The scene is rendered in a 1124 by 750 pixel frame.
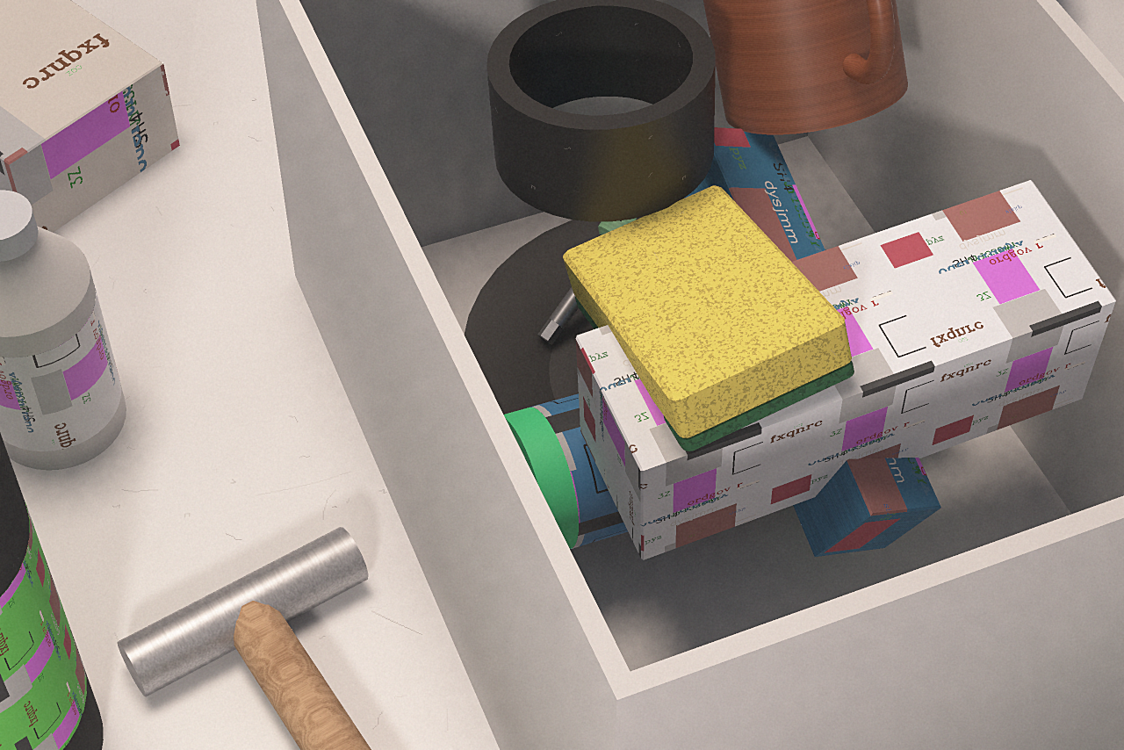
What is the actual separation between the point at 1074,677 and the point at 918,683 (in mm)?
86

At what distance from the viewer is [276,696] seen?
80.9 cm

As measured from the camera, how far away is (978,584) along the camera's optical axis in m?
0.62

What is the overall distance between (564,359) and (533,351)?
0.02 m

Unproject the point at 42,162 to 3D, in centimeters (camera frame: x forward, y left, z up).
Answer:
(96.7, 26.3, 10.8)

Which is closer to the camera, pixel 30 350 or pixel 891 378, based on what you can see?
pixel 891 378

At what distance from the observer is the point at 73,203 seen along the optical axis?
1.00m

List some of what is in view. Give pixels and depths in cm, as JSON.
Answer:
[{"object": "box", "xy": [919, 385], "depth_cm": 74.7}]

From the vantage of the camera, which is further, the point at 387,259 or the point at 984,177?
the point at 984,177

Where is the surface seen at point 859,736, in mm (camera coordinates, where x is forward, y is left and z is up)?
(678, -106, -129)

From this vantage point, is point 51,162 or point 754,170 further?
point 51,162

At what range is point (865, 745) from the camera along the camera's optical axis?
68.7cm

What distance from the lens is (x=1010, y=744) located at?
2.437 feet

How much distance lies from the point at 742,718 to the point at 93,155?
526mm

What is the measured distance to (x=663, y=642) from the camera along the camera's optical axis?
84.7 centimetres

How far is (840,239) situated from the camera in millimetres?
1003

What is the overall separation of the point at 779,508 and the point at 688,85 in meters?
0.18

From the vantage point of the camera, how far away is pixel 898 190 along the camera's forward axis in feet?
3.17
